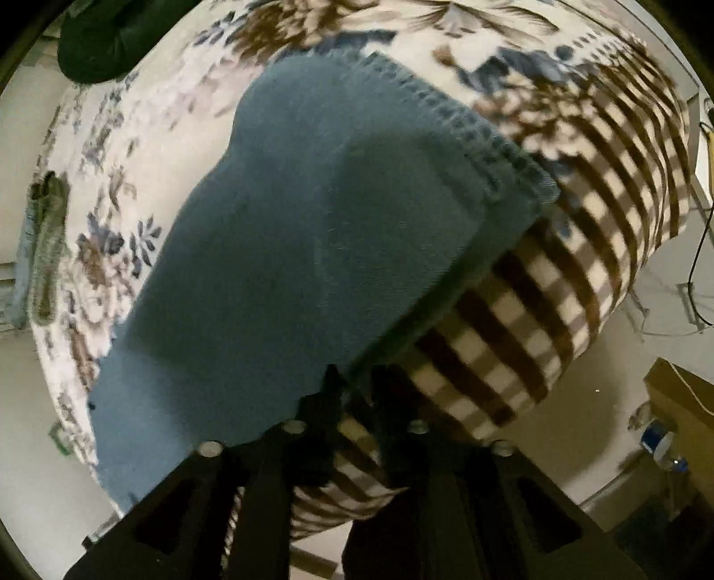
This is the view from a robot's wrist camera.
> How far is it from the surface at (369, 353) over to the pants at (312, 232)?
Somewhere around 2.0 inches.
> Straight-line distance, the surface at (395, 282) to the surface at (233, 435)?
Straight line: 4.0 inches.
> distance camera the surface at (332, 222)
Maybe 3.9 inches.
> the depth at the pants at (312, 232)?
4.1 inches, roughly.
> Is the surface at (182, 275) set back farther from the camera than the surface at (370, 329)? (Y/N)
Y
